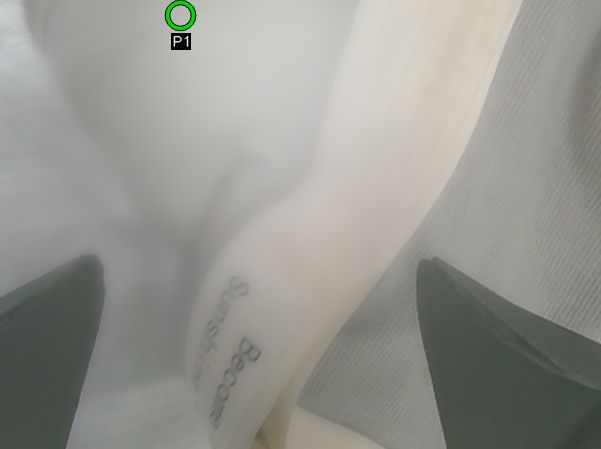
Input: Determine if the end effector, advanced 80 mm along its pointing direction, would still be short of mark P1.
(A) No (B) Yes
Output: (A)
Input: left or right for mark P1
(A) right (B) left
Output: (B)
